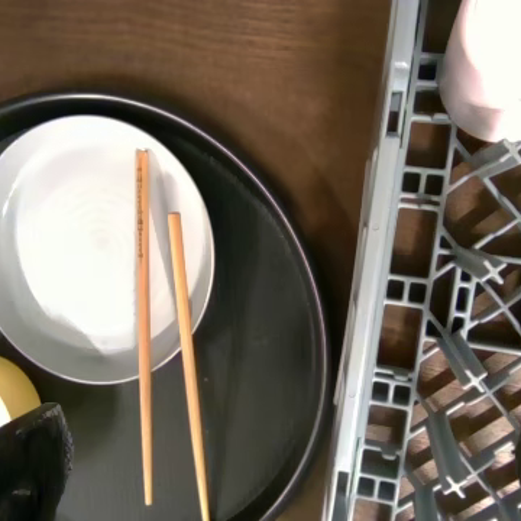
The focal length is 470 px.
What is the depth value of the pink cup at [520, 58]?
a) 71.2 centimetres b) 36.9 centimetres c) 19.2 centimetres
c
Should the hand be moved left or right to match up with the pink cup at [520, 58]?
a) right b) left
a
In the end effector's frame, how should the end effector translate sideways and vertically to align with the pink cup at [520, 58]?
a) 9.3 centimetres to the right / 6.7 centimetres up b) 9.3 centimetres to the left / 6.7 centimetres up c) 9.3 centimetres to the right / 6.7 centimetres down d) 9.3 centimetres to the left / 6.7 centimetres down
a
